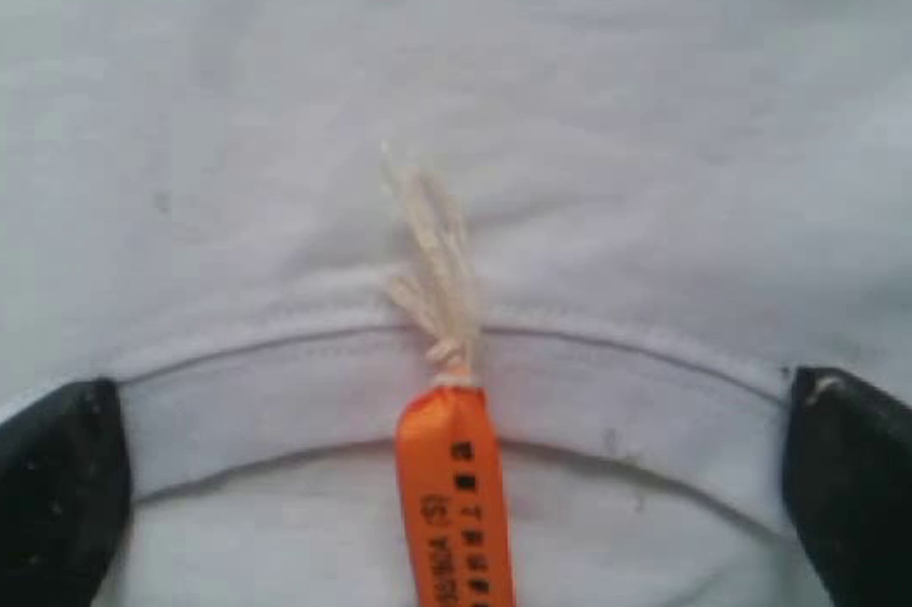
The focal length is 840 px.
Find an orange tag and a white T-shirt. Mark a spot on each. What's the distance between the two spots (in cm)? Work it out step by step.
Orange tag: pixel (449, 456), depth ~ 11.0 cm
White T-shirt: pixel (690, 64), depth ~ 11.6 cm
Offset in the image plane ~ 6.1 cm
Depth offset = 11.6 - 11.0 = 0.6 cm
Straight-line distance = sqrt(offset in the image plane**2 + depth offset**2) = sqrt(6.1**2 + 0.6**2) = 6.1 cm
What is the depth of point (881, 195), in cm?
12.1
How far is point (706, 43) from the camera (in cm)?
11.5
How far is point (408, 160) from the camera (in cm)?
11.7
